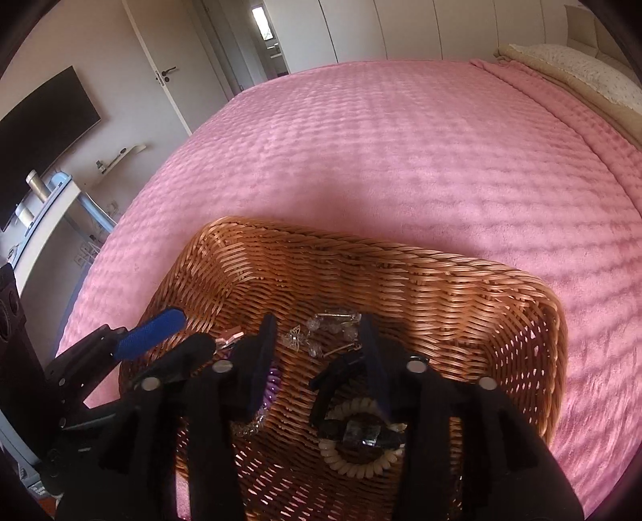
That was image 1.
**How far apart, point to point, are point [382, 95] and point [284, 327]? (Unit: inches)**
21.0 inches

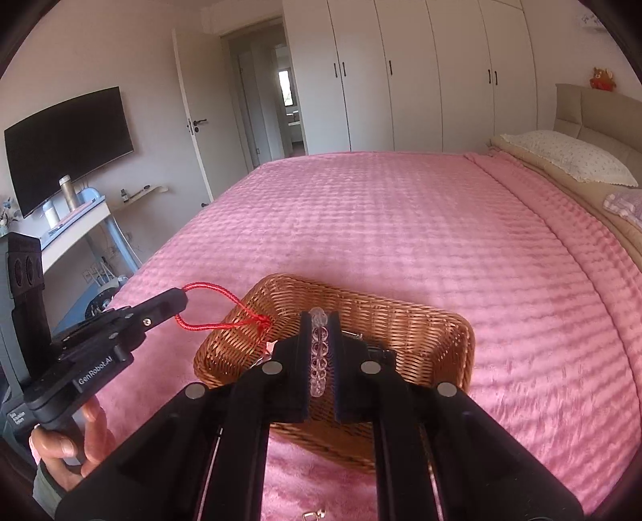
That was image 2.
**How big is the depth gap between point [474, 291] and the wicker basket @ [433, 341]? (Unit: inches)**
3.0 inches

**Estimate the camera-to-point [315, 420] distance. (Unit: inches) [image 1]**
4.3 inches

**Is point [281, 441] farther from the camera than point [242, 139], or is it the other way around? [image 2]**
Point [242, 139]

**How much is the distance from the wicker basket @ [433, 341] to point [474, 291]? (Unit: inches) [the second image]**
5.7 inches

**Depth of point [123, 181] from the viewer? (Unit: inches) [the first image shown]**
49.3 inches

